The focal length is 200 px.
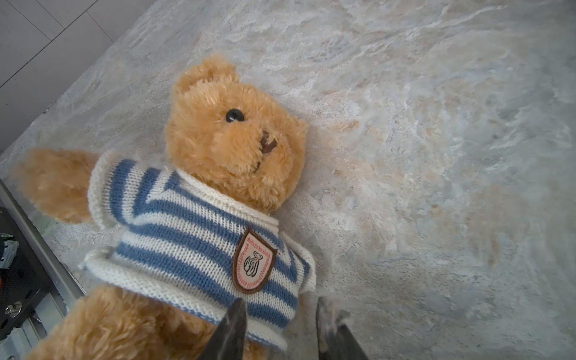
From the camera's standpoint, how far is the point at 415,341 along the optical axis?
0.516 feet

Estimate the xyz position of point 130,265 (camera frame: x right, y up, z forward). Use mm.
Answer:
(-85, -38, 118)

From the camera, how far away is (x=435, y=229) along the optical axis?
0.182 metres

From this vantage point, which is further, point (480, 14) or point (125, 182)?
point (480, 14)

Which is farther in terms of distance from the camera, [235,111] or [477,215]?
[477,215]

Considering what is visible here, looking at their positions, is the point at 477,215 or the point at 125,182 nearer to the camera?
the point at 125,182

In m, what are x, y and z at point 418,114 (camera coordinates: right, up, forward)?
(0.159, 0.083, 0.227)

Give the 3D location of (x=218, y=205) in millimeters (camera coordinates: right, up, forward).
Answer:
(-40, -8, 139)

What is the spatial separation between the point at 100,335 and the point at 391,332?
0.194 meters

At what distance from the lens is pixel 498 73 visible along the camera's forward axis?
225 mm

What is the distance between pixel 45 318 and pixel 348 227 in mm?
361

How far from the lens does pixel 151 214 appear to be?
133 mm

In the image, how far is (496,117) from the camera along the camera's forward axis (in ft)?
0.681

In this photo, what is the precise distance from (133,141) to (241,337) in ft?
1.124

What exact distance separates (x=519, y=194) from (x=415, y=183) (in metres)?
0.080

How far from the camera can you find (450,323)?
157mm

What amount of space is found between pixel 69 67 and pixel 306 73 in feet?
1.825

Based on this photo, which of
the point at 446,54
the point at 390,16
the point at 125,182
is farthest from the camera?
the point at 390,16

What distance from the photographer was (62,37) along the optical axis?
1.452 ft

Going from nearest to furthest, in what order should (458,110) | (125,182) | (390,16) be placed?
(125,182)
(458,110)
(390,16)

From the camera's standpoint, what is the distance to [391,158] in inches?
8.49

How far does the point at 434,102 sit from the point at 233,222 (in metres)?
0.253

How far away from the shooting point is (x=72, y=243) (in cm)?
27.2
